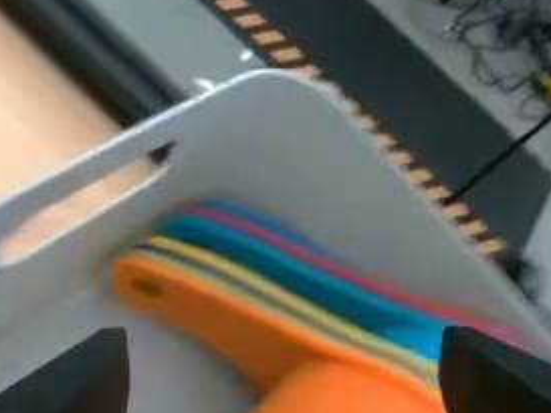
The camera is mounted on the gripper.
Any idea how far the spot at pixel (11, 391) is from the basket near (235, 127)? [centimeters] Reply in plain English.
Between the spot at pixel (11, 391) and the basket near (235, 127), the distance is 11.2 cm.
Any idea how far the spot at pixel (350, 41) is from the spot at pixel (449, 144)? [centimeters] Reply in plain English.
Between the spot at pixel (350, 41) and the spot at pixel (449, 144), the distance is 39.7 cm.
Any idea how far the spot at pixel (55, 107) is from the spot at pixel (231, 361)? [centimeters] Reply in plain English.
Between the spot at pixel (55, 107) and the spot at pixel (231, 361), the distance is 11.0 cm.
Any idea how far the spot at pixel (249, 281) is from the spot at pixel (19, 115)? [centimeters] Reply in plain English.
Between the spot at pixel (249, 281) and the spot at pixel (19, 115), the distance is 10.4 cm.
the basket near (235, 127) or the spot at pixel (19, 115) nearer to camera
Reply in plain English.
Looking at the basket near (235, 127) and the spot at pixel (19, 115), what sits nearer the lens is the basket near (235, 127).
